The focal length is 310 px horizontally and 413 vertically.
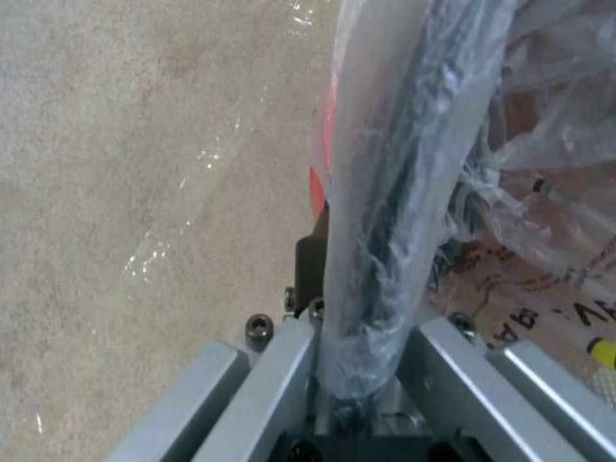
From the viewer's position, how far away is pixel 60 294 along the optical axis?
44.5cm

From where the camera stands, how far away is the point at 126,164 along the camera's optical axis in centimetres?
46.1

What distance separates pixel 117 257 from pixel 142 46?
0.814 feet

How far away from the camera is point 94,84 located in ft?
1.552

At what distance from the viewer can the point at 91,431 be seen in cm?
43.4

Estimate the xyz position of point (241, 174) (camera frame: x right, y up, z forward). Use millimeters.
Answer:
(-96, 62, 466)

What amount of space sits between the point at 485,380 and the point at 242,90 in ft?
1.533

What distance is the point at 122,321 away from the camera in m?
0.445

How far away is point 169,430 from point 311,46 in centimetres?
49.7

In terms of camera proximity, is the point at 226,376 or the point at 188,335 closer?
the point at 226,376

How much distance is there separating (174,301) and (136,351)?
7.5cm

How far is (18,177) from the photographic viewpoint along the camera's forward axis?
0.462 m

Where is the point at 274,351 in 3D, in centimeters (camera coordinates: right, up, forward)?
(-0.8, -2.4, 8.1)

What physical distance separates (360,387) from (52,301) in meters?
0.526

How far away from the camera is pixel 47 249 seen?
449 millimetres

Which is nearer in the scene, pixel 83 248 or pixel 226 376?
pixel 226 376

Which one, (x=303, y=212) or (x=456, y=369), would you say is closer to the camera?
(x=456, y=369)

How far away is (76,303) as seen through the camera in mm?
445

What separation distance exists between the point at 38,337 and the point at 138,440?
0.524 metres

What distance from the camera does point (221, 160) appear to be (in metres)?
0.466

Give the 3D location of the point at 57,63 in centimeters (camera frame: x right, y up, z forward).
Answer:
(-38.5, 19.4, 47.8)
